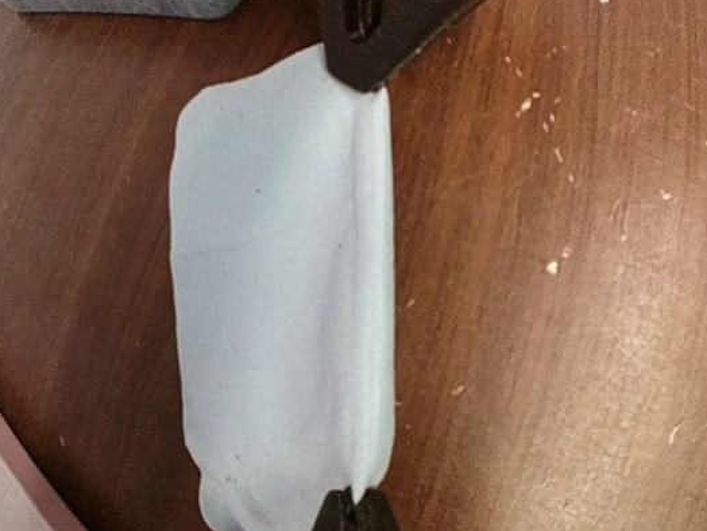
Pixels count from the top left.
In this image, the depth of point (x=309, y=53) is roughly 0.134 metres.
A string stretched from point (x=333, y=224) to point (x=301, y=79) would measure 0.049 metres.
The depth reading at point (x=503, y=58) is 0.127 metres.
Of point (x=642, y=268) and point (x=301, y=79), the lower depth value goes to point (x=642, y=268).
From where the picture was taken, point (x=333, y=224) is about 0.120 metres away.
